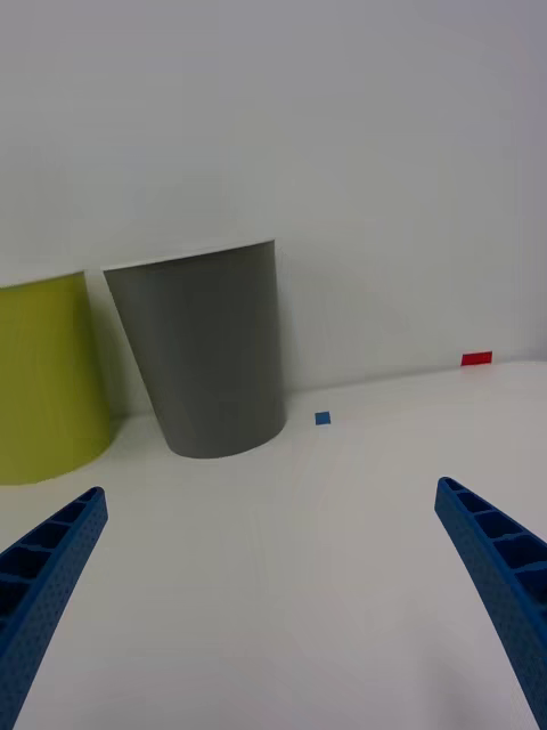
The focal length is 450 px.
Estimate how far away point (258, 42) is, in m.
0.527
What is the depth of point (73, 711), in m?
0.253
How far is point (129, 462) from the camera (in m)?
0.541
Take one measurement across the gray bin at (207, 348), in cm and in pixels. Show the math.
Physical span: about 16.1 cm
Opposite edges: (140, 367), (278, 343)
Apparent span = sqrt((278 - 140)^2 + (367 - 343)^2) = 140 px
